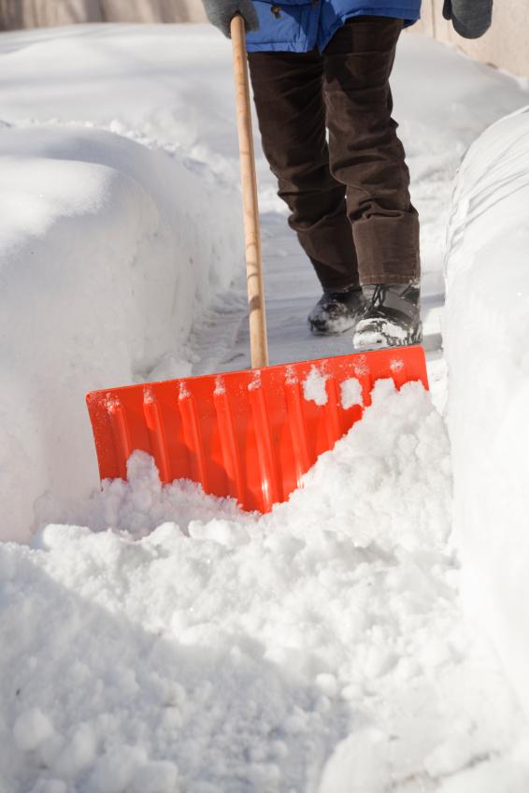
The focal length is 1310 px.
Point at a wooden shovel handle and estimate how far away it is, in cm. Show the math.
Position in the image: (250, 199)
Endpoints: (236, 17), (259, 367)
Apparent size = √((259 - 236)² + (367 - 17)²) = 351 px
Real size ≈ 74.5 cm
Depth = focal length · real size / apparent size = 1310 · 74.5 / 351 = 278.0 cm
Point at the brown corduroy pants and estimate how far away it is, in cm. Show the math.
Position in the image: (351, 160)
Endpoints: (318, 51), (364, 283)
Apparent size = √((364 - 318)² + (283 - 51)²) = 237 px
Real size ≈ 52.7 cm
Depth = focal length · real size / apparent size = 1310 · 52.7 / 237 = 291.3 cm
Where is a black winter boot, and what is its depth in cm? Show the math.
Position in the image: (390, 316)
Endpoints: (364, 349), (418, 281)
Apparent size = √((418 - 364)² + (349 - 281)²) = 87 px
Real size ≈ 19.0 cm
Depth = focal length · real size / apparent size = 1310 · 19.0 / 87 = 286.1 cm
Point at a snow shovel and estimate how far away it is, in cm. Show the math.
Position in the image: (251, 402)
Endpoints: (214, 492), (240, 17)
Apparent size = √((240 - 214)² + (492 - 17)²) = 476 px
Real size ≈ 90.4 cm
Depth = focal length · real size / apparent size = 1310 · 90.4 / 476 = 248.8 cm
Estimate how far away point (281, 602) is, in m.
2.11
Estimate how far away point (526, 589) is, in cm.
185.3
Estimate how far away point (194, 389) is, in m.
2.49
